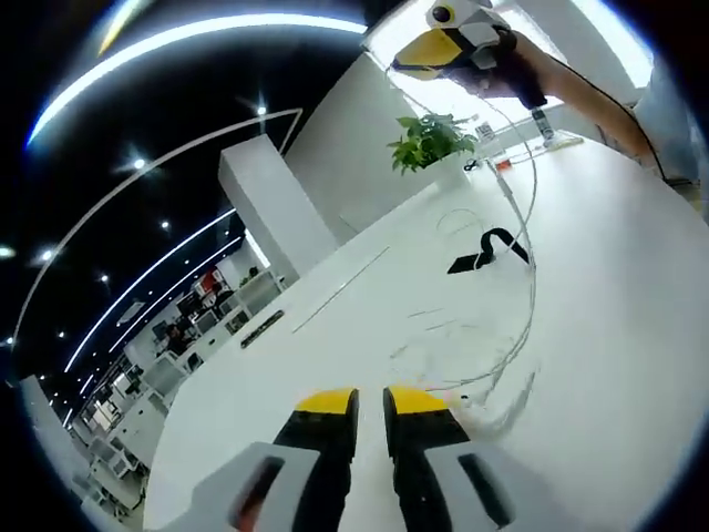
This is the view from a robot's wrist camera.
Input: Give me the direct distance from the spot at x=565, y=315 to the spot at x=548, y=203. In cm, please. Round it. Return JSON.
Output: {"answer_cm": 24}
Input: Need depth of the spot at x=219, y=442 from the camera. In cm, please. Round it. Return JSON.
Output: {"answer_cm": 19}
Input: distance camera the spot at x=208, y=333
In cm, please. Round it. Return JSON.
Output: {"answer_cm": 181}
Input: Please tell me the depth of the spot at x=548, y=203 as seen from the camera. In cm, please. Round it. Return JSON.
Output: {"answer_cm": 24}
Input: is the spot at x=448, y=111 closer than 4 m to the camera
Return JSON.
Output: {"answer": true}
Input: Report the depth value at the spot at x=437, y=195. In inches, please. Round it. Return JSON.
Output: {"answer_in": 34}
